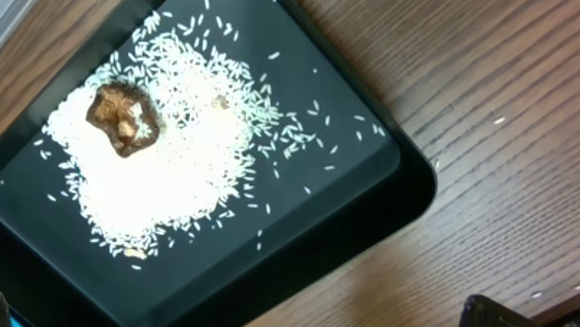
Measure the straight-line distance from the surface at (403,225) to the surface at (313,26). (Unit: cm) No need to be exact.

12 cm

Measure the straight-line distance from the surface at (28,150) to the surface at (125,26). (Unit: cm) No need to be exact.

11 cm

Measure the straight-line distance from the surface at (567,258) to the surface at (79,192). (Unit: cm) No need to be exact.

32 cm

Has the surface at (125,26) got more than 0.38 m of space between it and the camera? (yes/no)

no

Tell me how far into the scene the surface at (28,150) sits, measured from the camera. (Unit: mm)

290 mm

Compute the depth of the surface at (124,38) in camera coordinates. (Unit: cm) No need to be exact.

26 cm

